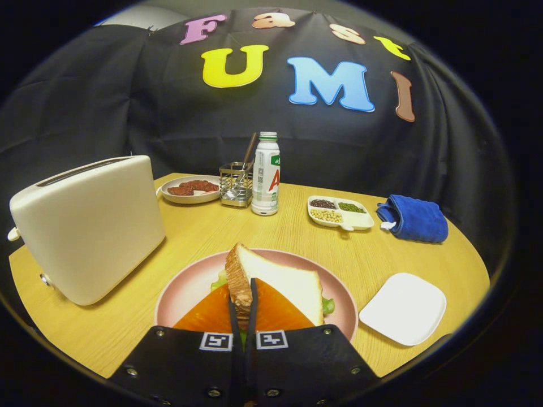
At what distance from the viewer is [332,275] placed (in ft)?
0.62

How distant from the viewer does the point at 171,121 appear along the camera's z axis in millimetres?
683

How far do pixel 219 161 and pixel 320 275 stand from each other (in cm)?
67.1

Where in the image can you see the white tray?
(404, 307)

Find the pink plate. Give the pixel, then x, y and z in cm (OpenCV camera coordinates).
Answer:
[186, 285], at (-9.2, 10.6, 17.2)

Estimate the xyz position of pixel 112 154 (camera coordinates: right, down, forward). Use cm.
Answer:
(-78.7, -30.5, 65.3)

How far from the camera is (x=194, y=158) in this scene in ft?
2.42

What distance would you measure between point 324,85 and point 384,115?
0.28m

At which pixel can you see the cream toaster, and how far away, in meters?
[90,225], 0.117 meters

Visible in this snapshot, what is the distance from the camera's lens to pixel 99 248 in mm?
129

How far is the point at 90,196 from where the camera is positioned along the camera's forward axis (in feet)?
0.38

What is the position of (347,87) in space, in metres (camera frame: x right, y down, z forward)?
(0.330, -0.539, 0.562)

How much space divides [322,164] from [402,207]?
41.8cm

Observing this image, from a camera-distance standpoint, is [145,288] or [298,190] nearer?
[145,288]

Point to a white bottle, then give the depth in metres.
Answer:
(266, 175), 0.353 metres

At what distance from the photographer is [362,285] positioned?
210 mm

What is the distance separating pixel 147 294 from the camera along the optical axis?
16.1 cm

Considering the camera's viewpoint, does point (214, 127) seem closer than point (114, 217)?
No

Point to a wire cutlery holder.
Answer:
(236, 185)

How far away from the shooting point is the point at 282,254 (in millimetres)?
230

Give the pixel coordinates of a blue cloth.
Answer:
[414,219]

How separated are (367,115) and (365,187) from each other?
0.35 metres

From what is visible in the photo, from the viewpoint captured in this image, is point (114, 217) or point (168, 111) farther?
point (168, 111)
